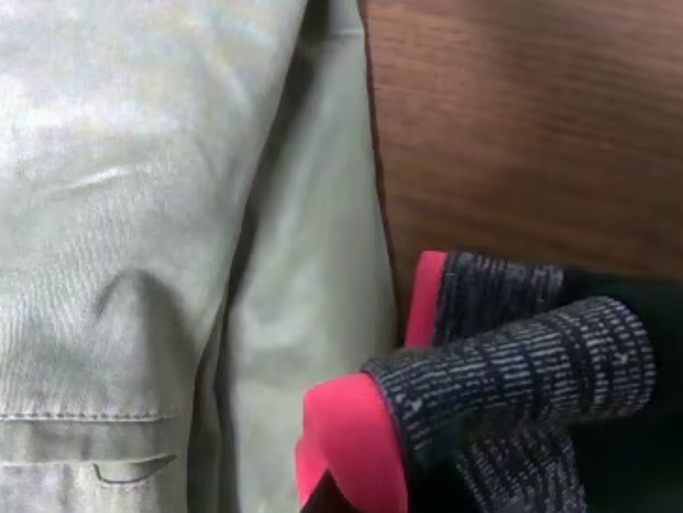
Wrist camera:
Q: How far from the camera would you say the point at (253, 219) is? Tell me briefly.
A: About 0.213 metres.
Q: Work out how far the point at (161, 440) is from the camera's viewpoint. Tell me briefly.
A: That's 0.165 metres.
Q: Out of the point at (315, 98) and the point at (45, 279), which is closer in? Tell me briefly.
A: The closer one is the point at (45, 279).
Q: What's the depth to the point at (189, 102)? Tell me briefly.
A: Somewhere near 0.161 metres.
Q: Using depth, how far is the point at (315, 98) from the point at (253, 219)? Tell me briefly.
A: I get 0.049 metres.
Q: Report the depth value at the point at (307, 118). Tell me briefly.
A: The camera is 0.216 metres from the point at (307, 118).
